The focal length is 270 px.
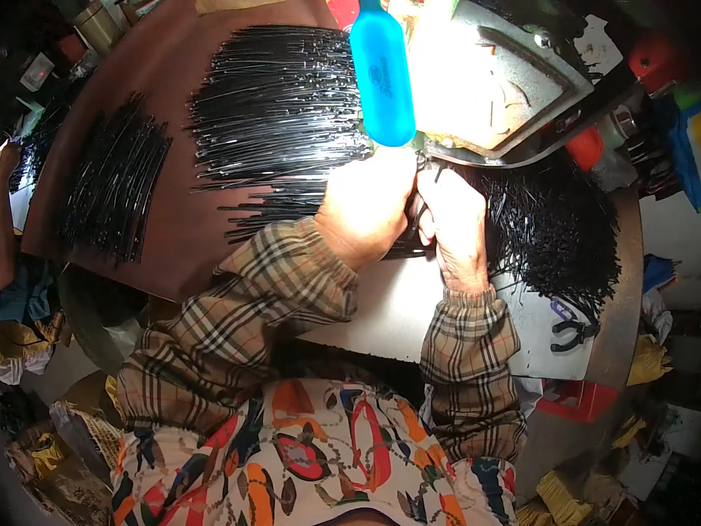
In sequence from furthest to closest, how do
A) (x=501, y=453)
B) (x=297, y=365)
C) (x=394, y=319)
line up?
1. (x=297, y=365)
2. (x=394, y=319)
3. (x=501, y=453)

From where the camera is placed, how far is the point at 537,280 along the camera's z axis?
0.335 m

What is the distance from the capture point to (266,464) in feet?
0.524

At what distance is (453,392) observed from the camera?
0.906 ft

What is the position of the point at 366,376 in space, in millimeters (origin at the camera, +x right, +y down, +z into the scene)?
(27, 180, 402)

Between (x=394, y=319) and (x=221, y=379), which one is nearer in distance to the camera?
(x=221, y=379)

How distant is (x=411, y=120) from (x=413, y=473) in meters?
0.270

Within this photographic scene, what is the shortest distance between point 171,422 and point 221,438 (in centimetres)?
4.3

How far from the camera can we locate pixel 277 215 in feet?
1.002

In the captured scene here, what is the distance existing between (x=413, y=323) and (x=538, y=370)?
26.0 centimetres

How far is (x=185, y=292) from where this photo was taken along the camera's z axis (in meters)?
0.287

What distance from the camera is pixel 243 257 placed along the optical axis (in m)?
0.201

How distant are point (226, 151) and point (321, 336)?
258 mm

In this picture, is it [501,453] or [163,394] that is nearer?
[163,394]

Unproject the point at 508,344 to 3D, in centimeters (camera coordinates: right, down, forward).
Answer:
(17.0, 8.4, 24.3)

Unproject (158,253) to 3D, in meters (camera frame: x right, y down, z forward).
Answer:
(-0.250, -0.016, 0.286)

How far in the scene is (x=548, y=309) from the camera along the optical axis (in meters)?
0.349

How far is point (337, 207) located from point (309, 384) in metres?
0.243

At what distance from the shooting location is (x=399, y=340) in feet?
1.032

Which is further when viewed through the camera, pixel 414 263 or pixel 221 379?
pixel 414 263

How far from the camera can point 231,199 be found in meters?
0.307

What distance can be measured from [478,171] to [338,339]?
0.976ft

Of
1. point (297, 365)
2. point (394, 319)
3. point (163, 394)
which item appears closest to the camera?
point (163, 394)
